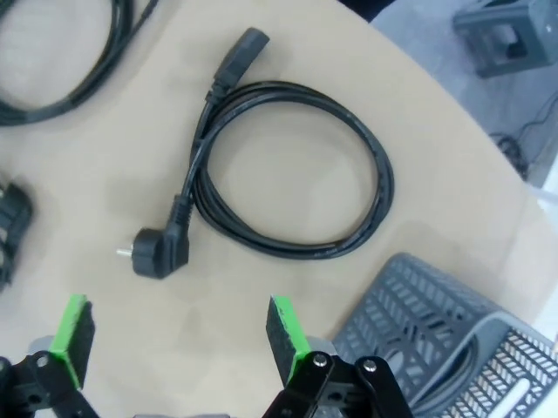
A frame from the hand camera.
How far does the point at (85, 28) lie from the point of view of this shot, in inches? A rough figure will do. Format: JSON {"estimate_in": 9}
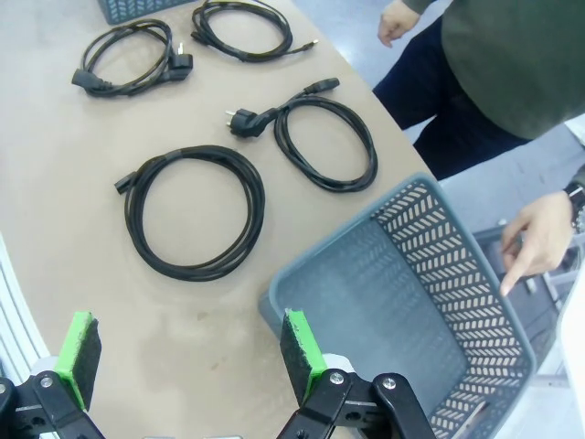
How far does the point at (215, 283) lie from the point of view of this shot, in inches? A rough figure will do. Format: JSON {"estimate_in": 16}
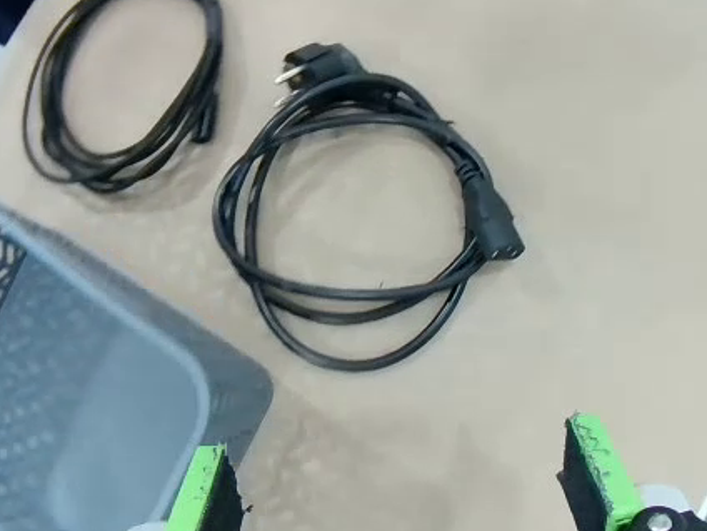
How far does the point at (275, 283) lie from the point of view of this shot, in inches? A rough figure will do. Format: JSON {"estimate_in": 13}
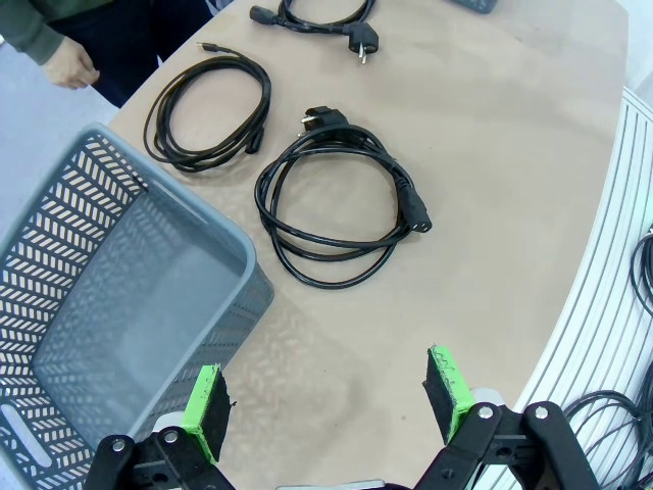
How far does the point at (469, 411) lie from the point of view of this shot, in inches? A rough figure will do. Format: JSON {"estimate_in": 4}
